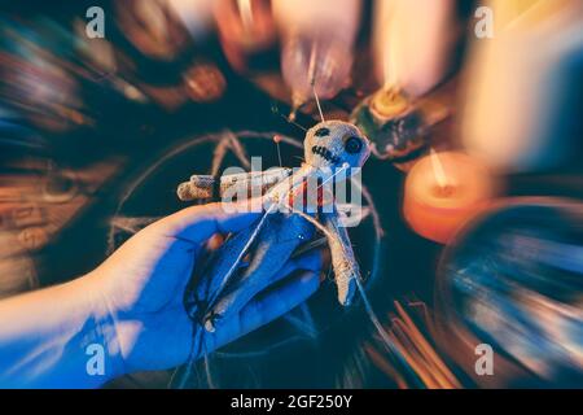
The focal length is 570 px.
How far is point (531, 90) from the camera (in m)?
0.431
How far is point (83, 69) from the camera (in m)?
0.431
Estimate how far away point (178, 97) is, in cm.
43.4
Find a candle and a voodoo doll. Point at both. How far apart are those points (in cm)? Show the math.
Candle: pixel (445, 193), depth ≈ 42.4 cm
Voodoo doll: pixel (276, 225), depth ≈ 39.8 cm
Offset across the image ≈ 12.5 cm
Depth offset = 42.4 − 39.8 = 2.6 cm
Distance = √(offset across the image² + depth offset²) = √(12.5² + 2.6²) = 12.8 cm
